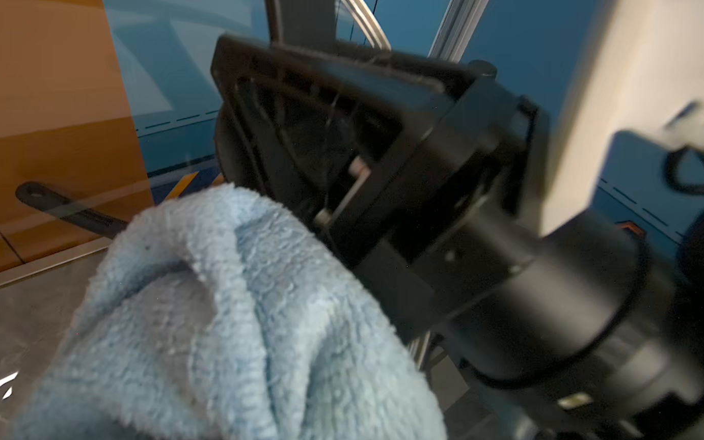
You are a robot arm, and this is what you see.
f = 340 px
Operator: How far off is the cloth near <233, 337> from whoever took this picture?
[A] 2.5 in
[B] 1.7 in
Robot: [A] 2.5 in
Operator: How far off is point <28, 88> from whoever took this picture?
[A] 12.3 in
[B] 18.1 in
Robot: [A] 12.3 in
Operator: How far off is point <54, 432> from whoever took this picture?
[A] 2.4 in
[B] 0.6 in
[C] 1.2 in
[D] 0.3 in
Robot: [A] 2.4 in
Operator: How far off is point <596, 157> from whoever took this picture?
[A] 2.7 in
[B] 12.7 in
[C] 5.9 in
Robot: [A] 2.7 in
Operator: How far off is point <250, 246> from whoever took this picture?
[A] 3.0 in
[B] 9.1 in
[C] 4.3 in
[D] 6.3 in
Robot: [A] 3.0 in
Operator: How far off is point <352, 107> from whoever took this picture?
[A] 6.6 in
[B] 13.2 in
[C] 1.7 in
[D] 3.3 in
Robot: [D] 3.3 in
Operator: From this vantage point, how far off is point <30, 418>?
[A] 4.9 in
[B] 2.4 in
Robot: [B] 2.4 in
